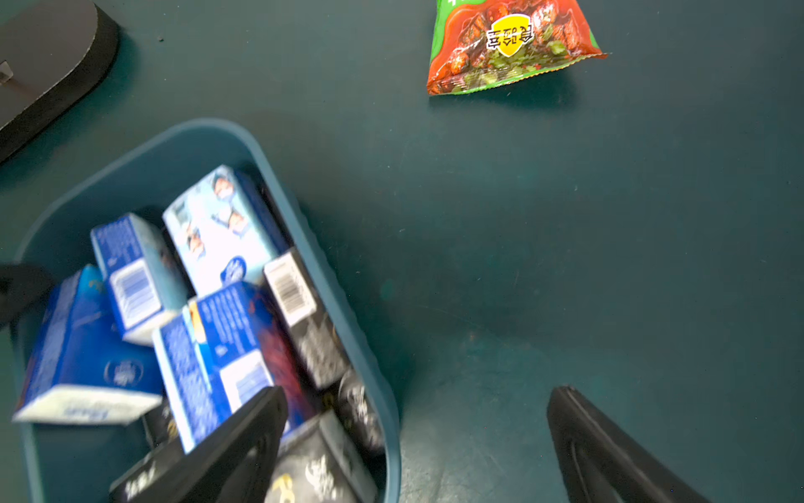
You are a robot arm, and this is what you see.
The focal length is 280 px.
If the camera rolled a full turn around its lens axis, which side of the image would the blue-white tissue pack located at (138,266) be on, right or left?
left

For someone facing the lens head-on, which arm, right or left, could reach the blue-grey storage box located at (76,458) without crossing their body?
right

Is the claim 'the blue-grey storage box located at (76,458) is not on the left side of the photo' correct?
no

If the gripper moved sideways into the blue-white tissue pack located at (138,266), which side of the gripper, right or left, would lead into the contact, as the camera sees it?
left

